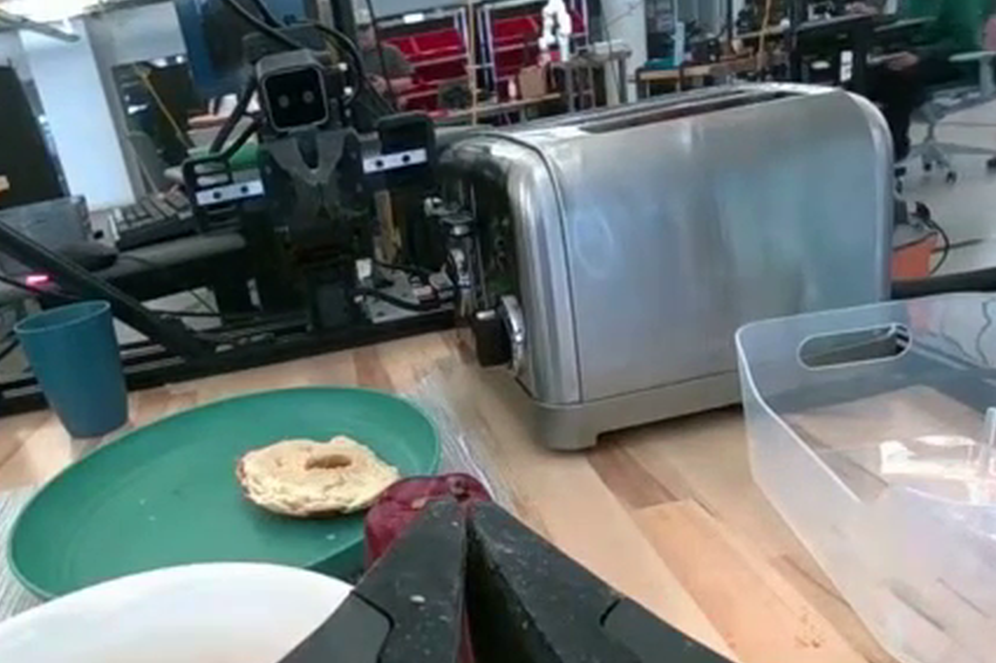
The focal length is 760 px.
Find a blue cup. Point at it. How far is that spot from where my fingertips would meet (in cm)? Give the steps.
Where the fingertips would meet: pixel (469, 533), depth ~ 10.9 cm
Blue cup: pixel (66, 336), depth ~ 62.6 cm
Ahead = object depth - fingertip depth = 62.6 - 10.9 = 51.7 cm
Right of the fingertips ~ -28.1 cm
Down from the fingertips ~ -7.4 cm
Distance = sqrt(ahead**2 + right**2 + down**2) = sqrt(51.7**2 + (-28.1)**2 + (-7.4)**2) = 59.3 cm
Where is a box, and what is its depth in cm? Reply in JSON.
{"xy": [936, 406], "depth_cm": 45.1}
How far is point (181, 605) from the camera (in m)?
0.26
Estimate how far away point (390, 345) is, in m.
0.76
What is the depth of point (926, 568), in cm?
27.6
